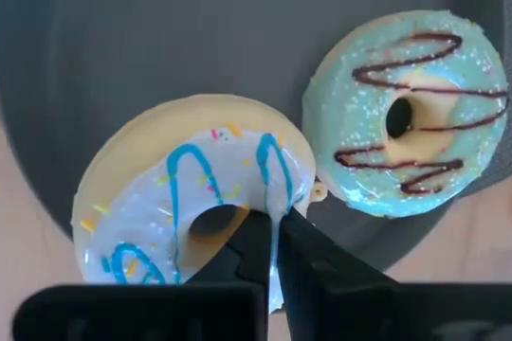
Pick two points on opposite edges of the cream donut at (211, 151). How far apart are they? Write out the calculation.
Real size ≈ 7.0 cm
Edge pixels: (83, 177), (304, 210)
Size in pixels = √((304 - 83)² + (210 - 177)²) = 223 px
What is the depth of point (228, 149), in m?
0.089
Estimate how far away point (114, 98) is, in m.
0.116
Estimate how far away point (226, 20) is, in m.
0.118
